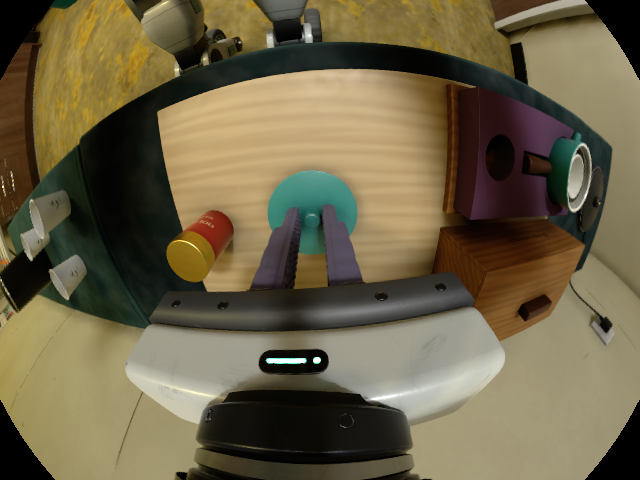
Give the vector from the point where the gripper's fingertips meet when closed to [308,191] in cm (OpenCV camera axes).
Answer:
(-0.3, -2.3, -0.9)

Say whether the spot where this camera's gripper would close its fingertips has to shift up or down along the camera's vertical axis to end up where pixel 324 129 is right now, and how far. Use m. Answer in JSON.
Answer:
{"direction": "up", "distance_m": 0.080}

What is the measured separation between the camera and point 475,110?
0.430 ft

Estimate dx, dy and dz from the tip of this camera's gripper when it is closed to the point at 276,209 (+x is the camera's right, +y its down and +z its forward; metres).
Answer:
(-0.035, -0.008, -0.001)

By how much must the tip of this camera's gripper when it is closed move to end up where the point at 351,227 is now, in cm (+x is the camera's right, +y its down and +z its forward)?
(4.0, 0.9, 1.0)

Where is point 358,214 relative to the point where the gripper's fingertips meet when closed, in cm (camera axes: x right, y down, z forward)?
(4.8, -0.5, 1.3)

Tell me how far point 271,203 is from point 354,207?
3.19 inches

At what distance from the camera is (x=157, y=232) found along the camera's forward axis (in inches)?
9.20

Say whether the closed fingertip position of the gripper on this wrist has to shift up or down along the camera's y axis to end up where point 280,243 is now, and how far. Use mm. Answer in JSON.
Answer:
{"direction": "down", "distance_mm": 24}

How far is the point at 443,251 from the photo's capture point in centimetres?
22.4

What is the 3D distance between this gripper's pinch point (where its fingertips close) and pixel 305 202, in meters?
0.02

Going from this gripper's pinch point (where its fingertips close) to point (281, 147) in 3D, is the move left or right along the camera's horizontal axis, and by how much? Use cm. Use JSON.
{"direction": "left", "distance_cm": 2.8}

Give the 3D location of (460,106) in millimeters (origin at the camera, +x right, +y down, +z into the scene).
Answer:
(137, -130, 150)

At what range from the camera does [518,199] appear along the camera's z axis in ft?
0.53

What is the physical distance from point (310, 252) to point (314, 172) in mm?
85

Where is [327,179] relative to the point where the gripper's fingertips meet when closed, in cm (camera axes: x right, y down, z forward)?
(1.5, -3.4, -1.3)

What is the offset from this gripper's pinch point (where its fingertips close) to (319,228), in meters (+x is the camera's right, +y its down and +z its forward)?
(0.007, 0.010, 0.008)

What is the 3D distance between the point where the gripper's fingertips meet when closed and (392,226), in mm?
90

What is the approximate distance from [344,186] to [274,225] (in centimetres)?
8.0

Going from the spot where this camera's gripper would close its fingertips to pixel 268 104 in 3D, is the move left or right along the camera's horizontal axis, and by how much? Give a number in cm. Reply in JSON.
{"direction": "left", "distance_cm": 4.0}
